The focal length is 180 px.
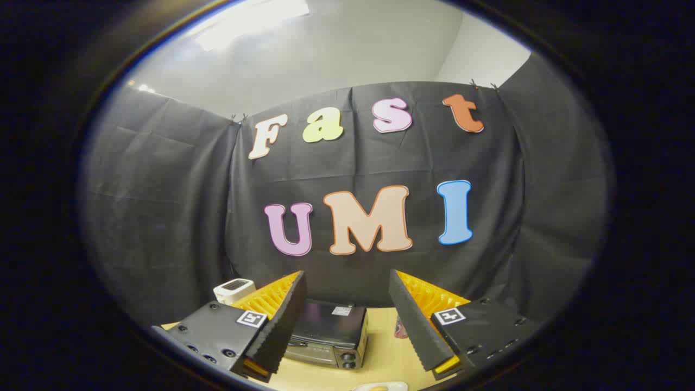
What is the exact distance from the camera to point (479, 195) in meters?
0.622

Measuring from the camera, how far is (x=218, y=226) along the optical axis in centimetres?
84.8

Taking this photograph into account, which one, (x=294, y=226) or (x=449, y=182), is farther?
(x=294, y=226)

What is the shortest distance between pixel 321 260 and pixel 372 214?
33.9 cm

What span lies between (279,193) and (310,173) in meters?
0.202

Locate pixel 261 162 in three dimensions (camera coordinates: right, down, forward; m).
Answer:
(-0.520, -0.263, 0.905)

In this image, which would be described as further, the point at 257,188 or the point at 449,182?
the point at 257,188

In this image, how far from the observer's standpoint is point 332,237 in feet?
2.508

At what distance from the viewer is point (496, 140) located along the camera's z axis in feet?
1.969

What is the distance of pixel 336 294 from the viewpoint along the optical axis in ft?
2.451

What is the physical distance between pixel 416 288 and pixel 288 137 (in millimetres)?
987

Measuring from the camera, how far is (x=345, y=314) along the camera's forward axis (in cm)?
44.9

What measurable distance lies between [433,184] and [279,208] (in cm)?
72.3

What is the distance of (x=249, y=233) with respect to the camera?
34.91 inches

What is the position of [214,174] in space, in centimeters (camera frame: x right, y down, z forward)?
(-85.5, -20.0, 85.1)

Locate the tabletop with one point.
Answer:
[388, 353]

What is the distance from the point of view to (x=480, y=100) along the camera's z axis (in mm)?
616

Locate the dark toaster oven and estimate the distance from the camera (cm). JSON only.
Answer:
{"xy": [331, 331], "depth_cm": 34.6}
